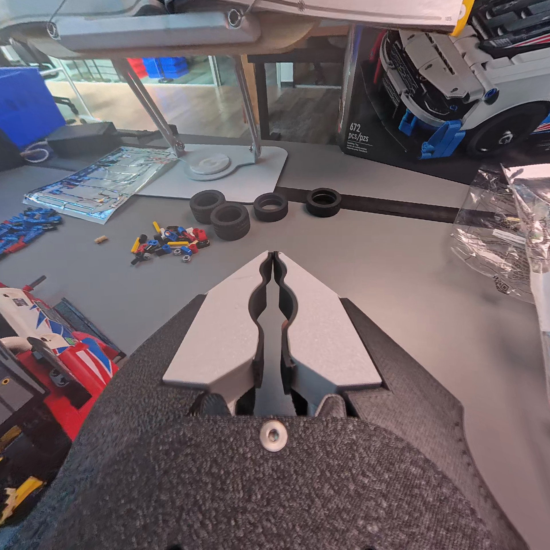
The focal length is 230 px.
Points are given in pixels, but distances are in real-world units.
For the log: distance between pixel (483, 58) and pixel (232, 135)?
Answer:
That's roughly 90.9 in.
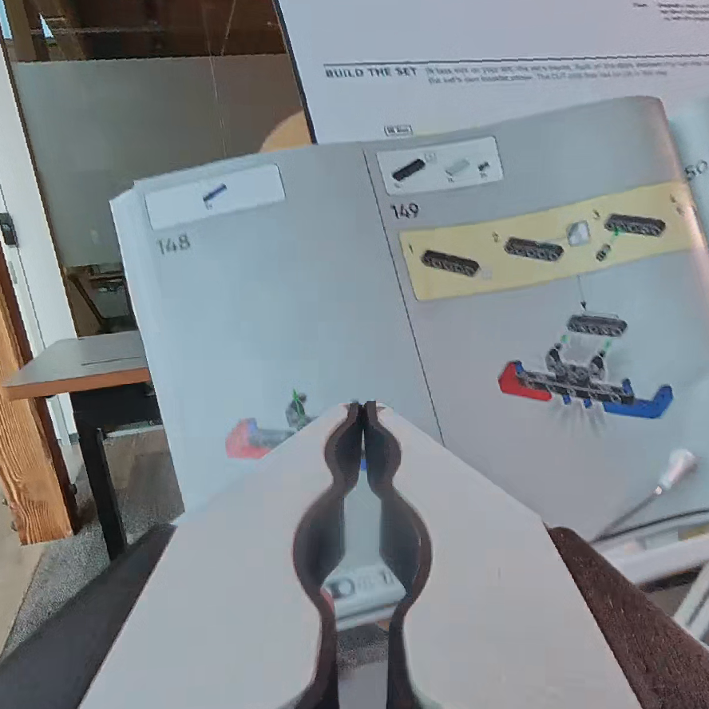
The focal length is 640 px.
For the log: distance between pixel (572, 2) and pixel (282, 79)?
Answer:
That's roughly 140.0 in.
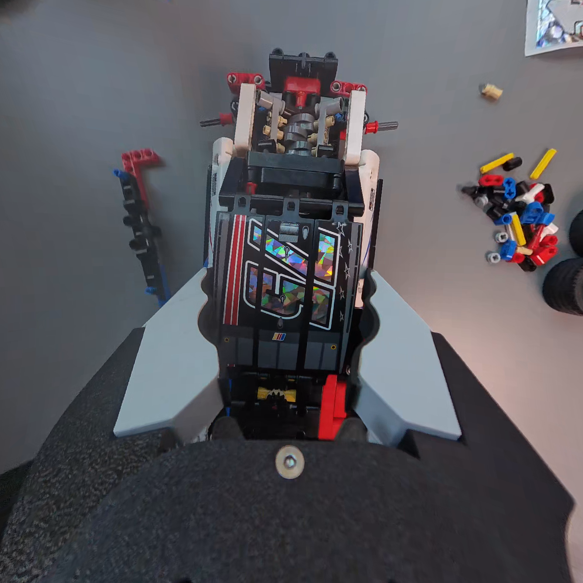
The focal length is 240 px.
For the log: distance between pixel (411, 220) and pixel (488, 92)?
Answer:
That's roughly 4.0 in.
